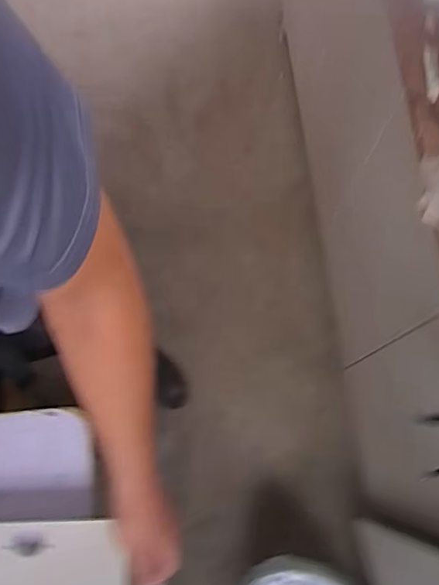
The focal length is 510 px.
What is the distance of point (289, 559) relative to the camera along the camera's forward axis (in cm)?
148.8

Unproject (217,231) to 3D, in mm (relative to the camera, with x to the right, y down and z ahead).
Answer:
(-6, -223, 1910)

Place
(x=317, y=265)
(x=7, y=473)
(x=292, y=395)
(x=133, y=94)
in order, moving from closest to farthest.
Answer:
(x=7, y=473)
(x=292, y=395)
(x=317, y=265)
(x=133, y=94)

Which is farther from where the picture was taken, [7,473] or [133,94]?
[133,94]

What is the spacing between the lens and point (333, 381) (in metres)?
1.711

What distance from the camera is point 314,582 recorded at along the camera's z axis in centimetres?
144.2

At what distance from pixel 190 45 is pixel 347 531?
1.912 meters

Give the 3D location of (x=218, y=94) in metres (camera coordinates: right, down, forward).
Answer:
(0.000, -0.780, 2.087)

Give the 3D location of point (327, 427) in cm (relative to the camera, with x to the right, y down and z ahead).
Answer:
(36.9, 46.0, 167.0)

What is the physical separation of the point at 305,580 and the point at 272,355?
0.715 metres

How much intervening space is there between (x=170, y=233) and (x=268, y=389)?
0.678 metres

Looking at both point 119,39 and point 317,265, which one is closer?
point 317,265

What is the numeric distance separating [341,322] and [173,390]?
62.6cm

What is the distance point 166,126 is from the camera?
80.84 inches

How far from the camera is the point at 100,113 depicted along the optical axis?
207.2 centimetres

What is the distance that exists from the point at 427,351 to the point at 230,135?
133.3 cm

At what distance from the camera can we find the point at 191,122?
2.070 metres

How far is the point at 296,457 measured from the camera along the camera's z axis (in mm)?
1720

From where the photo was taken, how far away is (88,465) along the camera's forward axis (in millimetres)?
707

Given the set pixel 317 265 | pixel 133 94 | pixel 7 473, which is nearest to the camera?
pixel 7 473

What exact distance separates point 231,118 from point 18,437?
1.641 m

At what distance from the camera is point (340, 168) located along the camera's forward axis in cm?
193.8

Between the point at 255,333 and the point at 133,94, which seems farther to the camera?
the point at 133,94
